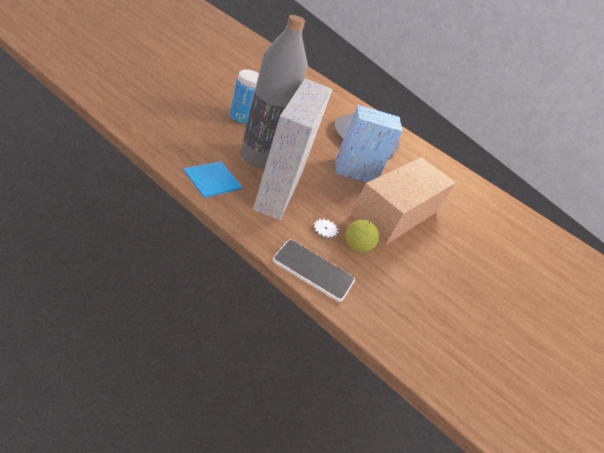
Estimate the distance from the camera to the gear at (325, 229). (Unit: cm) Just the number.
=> 89.9
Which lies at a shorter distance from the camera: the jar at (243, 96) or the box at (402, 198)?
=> box
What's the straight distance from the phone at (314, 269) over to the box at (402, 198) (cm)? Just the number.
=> 24.0
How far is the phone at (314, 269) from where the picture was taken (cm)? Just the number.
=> 81.5
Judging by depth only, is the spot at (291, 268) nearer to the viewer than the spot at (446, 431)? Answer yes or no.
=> no
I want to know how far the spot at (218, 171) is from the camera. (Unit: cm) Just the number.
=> 94.1
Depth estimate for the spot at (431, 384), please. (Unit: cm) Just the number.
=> 72.1
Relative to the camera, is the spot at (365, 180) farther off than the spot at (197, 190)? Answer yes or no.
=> yes
